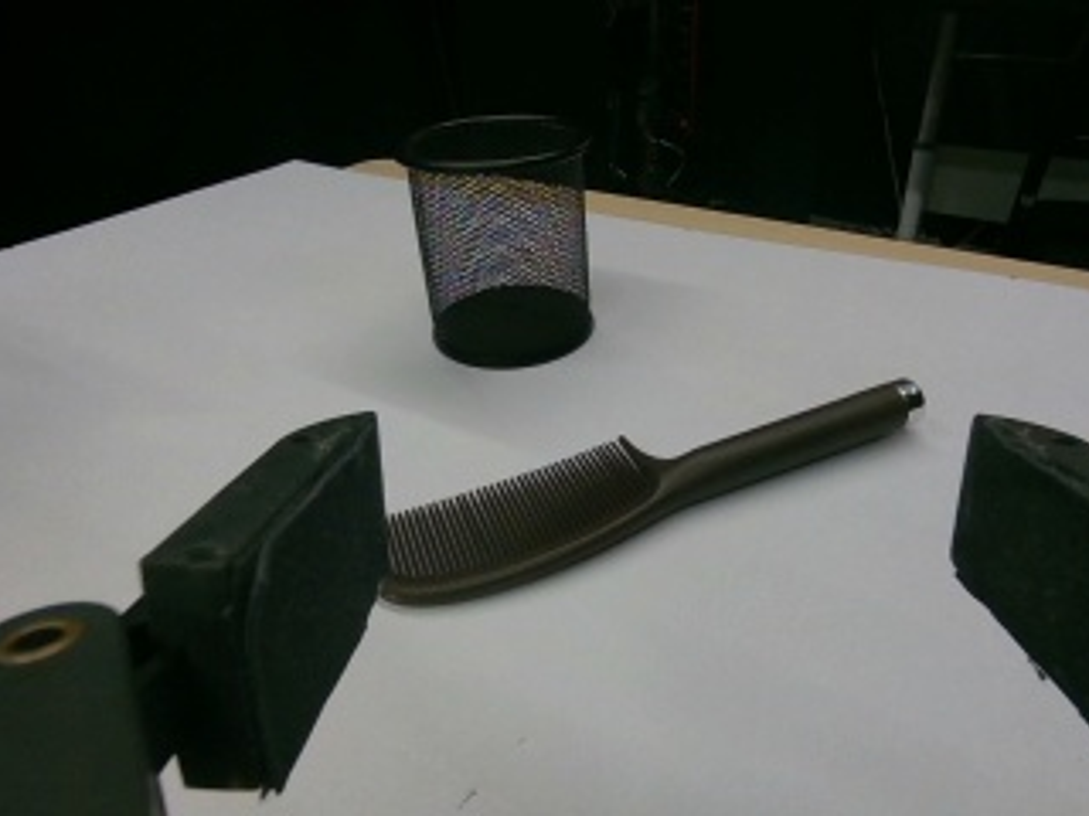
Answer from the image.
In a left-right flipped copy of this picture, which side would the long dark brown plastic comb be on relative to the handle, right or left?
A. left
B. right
B. right

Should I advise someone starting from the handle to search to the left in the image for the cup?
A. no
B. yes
B. yes

